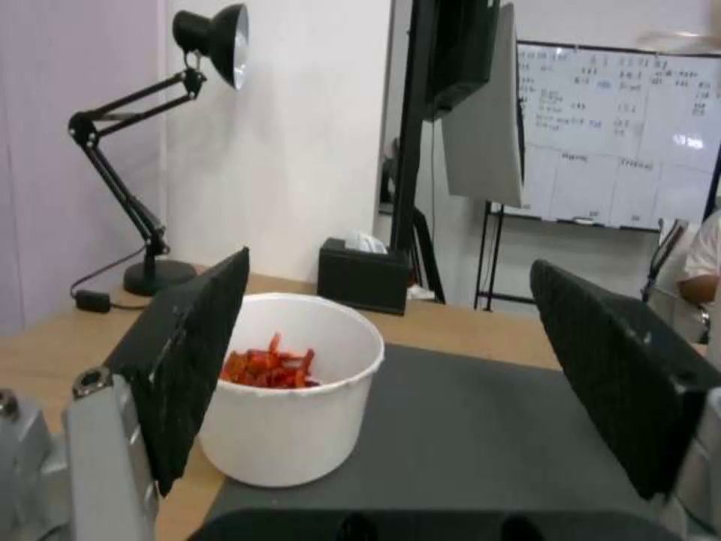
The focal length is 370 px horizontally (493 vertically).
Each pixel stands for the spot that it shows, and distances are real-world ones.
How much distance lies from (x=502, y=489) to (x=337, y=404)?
19.9 cm

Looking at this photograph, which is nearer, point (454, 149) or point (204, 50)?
point (204, 50)

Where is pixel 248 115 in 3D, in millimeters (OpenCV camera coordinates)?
(-268, -279, 878)

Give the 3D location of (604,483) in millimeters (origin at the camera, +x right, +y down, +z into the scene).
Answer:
(285, 187, 421)

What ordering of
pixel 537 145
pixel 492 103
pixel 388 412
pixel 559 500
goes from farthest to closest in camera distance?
pixel 537 145, pixel 492 103, pixel 388 412, pixel 559 500

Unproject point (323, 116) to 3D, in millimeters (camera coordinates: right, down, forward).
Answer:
(-87, -274, 866)

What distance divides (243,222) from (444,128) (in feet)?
4.788

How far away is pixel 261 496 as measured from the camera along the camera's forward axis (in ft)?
1.164

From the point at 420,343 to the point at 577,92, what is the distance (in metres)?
2.730

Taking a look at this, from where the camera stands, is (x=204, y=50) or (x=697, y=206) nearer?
(x=204, y=50)

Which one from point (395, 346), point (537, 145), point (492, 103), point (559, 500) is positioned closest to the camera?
point (559, 500)

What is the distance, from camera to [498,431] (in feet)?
1.578

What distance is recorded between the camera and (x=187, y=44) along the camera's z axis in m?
0.709

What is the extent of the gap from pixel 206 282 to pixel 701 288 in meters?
2.292

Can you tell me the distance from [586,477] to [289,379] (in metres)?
0.374

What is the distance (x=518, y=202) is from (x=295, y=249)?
1340mm

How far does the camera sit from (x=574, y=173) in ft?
9.262

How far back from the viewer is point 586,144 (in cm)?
276.9

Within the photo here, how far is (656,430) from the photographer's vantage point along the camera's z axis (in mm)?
76

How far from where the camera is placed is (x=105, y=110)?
2.375 feet

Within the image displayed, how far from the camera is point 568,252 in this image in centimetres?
306.9

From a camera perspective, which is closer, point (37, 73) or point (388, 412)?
point (388, 412)

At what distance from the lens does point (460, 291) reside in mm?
3176
